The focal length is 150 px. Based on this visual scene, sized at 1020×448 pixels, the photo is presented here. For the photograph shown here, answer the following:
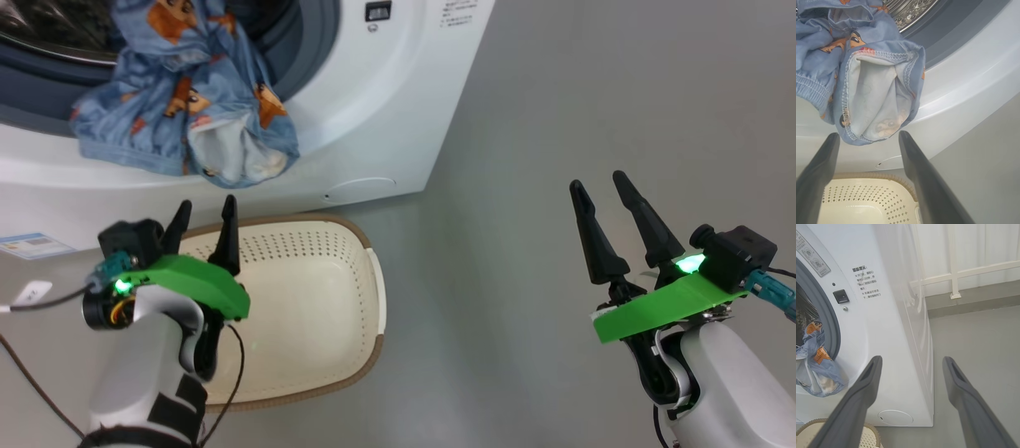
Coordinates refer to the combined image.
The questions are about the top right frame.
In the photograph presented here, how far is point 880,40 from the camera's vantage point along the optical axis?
0.146 m

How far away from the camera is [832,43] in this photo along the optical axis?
0.504ft

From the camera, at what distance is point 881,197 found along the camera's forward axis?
0.350 meters

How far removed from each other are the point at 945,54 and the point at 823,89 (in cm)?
14.9

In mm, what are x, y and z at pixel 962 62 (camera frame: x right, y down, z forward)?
(69, -63, 219)

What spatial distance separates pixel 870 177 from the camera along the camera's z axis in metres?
0.291

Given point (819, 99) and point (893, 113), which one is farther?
point (893, 113)

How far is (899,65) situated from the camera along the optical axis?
0.150 metres

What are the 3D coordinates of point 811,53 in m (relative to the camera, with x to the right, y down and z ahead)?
(-0.080, -0.050, 0.116)

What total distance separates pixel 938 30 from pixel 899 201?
32.0 centimetres

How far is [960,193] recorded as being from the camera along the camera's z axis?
471 millimetres

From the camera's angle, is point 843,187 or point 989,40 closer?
point 989,40

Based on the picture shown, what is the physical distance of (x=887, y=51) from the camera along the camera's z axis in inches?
5.51

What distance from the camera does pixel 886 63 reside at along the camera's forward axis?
14.1 centimetres

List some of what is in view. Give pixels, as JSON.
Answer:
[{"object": "basket", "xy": [867, 176]}]

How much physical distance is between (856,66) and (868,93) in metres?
0.034

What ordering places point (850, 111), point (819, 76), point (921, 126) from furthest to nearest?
point (921, 126) > point (850, 111) > point (819, 76)

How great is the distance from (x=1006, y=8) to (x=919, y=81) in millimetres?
121
